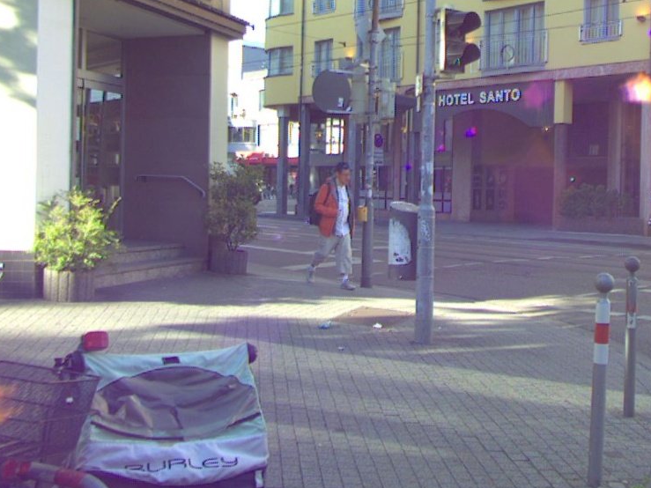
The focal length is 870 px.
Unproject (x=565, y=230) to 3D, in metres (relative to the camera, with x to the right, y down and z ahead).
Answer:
(7.78, -0.45, 28.16)

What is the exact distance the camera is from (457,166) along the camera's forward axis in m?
36.2

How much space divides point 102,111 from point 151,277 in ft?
12.6

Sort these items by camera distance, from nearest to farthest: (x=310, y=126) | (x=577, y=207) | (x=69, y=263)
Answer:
(x=69, y=263) < (x=577, y=207) < (x=310, y=126)

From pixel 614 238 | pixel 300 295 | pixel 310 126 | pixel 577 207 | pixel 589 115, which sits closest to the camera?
pixel 300 295

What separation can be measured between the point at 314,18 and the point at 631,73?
1530 cm

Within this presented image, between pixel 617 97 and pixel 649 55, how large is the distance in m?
3.38

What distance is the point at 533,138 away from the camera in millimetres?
38187

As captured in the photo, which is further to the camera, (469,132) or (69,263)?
(469,132)

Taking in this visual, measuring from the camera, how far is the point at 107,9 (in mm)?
10563

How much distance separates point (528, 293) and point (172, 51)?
5.86 meters

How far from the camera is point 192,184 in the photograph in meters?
12.0

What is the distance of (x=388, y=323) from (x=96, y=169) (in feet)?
17.9

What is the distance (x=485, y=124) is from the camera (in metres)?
36.1

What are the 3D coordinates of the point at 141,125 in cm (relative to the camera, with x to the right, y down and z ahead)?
(-260, -162, 1232)

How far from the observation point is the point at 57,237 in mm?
8703

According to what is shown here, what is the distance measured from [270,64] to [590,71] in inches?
701

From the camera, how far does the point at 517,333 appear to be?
8.54m

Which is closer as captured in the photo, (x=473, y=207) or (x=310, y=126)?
(x=473, y=207)

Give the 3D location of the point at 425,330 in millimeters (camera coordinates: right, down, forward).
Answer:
(910, 747, 7943)

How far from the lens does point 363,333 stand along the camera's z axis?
8.08 meters

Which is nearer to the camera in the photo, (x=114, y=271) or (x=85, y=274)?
(x=85, y=274)

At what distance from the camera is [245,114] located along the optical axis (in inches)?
3108
